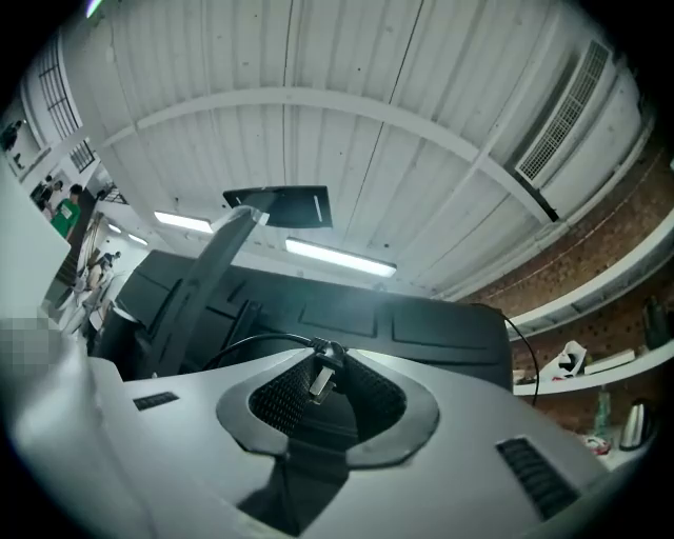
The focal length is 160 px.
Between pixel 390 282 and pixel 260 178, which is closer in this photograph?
pixel 260 178

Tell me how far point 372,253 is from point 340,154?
129.8cm

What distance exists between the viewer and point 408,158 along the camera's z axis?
1004mm

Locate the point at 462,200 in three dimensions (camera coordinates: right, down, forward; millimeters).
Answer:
(1185, -657, 1147)

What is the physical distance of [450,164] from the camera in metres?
0.937

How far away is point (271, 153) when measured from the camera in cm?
116.1

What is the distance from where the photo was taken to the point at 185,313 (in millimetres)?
154

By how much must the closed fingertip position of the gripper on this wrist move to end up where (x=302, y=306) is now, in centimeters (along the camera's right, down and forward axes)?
(-4.7, 0.9, 17.9)

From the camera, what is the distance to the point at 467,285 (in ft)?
6.336

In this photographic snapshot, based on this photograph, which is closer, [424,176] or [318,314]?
[318,314]

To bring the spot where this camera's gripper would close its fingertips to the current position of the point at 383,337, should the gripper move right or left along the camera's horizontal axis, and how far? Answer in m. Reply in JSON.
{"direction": "right", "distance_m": 0.090}

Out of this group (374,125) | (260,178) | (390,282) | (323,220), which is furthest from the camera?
(390,282)

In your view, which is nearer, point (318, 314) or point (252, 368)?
point (252, 368)

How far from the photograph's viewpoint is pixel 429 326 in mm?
252

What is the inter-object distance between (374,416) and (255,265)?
11.345ft

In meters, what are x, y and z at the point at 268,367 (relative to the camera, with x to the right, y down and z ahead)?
(-0.033, 0.050, 0.073)

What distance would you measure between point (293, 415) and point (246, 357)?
158mm

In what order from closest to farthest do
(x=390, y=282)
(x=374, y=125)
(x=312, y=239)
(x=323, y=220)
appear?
(x=323, y=220) < (x=374, y=125) < (x=312, y=239) < (x=390, y=282)

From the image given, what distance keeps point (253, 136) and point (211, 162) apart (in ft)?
2.183

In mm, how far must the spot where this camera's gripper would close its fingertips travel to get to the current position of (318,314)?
171

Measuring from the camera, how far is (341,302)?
293mm

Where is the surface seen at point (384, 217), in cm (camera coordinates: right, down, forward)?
(53.7, -56.8, 154.9)

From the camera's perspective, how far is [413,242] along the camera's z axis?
1.749 m

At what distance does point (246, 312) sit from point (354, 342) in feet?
0.580

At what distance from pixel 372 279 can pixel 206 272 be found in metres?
2.548

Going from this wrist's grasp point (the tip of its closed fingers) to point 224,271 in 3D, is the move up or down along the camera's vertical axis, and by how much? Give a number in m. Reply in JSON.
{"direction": "up", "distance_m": 0.055}

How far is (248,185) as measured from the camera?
150.3 cm
